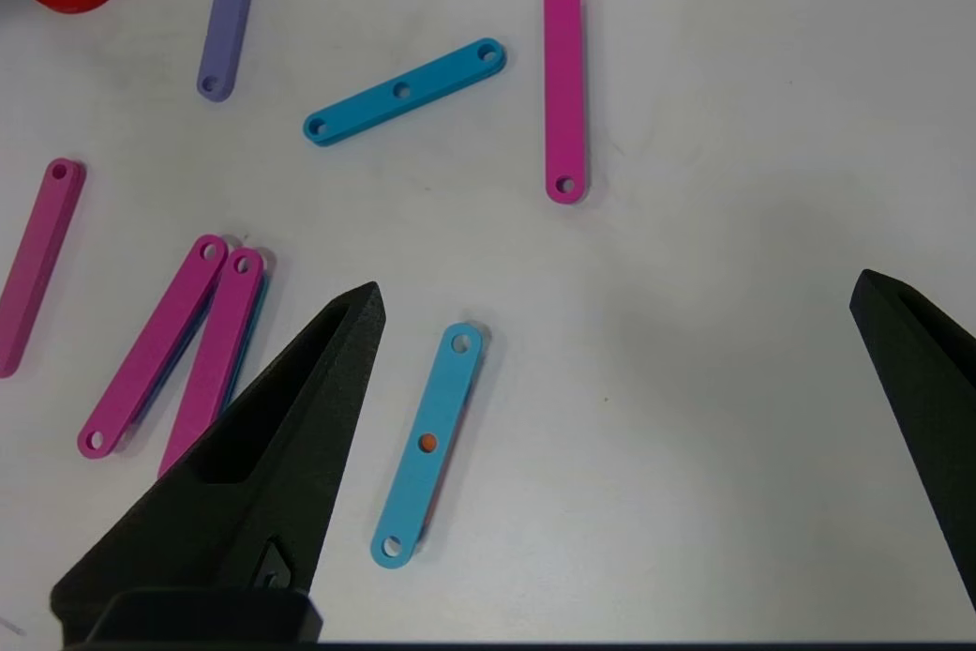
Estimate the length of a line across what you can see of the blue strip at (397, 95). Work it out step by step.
Actual span ~ 11.8 cm
Opposite edges: (306, 136), (504, 49)
Apparent span = sqrt((504 - 306)**2 + (136 - 49)**2) = 216 px
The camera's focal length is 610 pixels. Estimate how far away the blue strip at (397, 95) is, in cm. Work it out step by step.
Depth = focal length * actual span / apparent span = 610 * 11.8 / 216 = 33.3 cm
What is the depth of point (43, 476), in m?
0.322
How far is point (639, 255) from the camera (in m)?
0.308
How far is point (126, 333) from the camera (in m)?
0.332
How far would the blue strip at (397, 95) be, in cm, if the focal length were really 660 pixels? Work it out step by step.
Depth = focal length * actual span / apparent span = 660 * 11.8 / 216 = 36.1 cm
